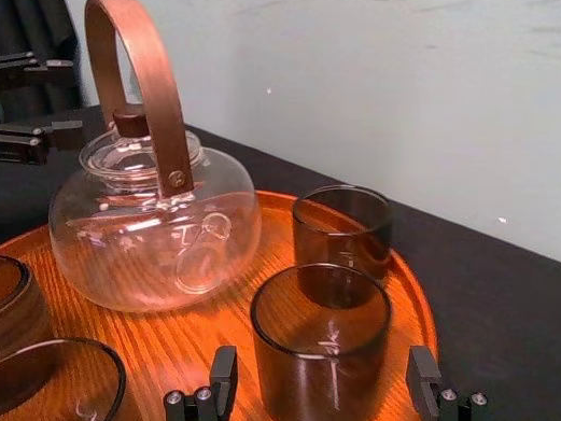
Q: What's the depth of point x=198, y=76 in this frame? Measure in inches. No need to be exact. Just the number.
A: 25
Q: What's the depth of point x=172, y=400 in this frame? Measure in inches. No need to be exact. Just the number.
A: 6
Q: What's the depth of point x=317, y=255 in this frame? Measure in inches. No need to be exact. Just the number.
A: 11
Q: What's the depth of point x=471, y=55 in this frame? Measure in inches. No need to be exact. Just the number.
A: 13
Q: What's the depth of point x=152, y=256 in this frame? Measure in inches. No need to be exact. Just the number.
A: 10
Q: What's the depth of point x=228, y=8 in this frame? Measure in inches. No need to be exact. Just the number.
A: 21
